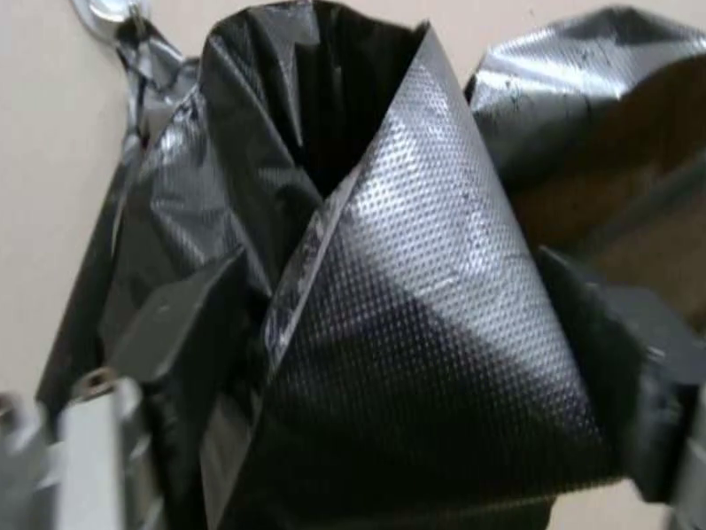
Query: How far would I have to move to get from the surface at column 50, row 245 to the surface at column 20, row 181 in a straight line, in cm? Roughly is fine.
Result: 3cm
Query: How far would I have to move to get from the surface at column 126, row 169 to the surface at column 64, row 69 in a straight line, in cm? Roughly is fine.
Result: 7cm
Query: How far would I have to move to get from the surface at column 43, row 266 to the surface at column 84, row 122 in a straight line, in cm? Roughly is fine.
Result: 7cm
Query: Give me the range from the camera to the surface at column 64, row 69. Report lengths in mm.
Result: 261mm
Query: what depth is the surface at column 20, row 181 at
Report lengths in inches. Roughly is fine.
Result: 10in
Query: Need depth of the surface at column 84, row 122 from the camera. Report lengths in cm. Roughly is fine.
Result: 27cm
